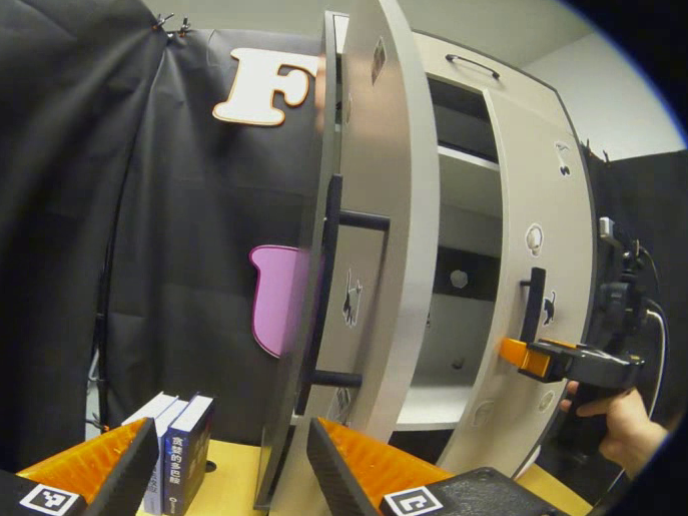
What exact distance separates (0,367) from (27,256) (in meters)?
0.233

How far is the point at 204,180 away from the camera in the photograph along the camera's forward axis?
26.29 inches

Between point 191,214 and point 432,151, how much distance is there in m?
0.644

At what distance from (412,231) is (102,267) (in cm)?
65.1

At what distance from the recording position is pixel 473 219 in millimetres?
750

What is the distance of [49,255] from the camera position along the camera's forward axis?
15.08 inches

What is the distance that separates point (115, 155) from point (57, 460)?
2.237 ft

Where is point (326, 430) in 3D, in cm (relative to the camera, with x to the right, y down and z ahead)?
(-0.2, 8.8, 12.7)

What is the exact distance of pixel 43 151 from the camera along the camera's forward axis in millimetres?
322

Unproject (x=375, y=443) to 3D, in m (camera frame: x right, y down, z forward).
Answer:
(0.020, 0.085, 0.113)

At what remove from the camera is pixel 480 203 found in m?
0.683

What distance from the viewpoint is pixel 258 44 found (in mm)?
704

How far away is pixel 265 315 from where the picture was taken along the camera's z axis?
2.294 ft

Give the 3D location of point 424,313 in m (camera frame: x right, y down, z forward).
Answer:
(0.037, 0.026, 0.137)

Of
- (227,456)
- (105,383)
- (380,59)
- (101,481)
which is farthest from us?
(227,456)

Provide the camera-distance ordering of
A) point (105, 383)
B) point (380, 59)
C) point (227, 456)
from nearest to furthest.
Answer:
1. point (380, 59)
2. point (105, 383)
3. point (227, 456)

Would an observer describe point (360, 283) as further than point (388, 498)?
Yes

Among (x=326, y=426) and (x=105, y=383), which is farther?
(x=105, y=383)

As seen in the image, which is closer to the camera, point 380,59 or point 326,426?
point 326,426

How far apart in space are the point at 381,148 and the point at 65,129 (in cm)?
54.3

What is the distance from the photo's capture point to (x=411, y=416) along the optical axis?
1.448 ft

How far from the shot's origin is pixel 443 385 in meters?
0.639

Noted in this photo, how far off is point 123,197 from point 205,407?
0.534 metres
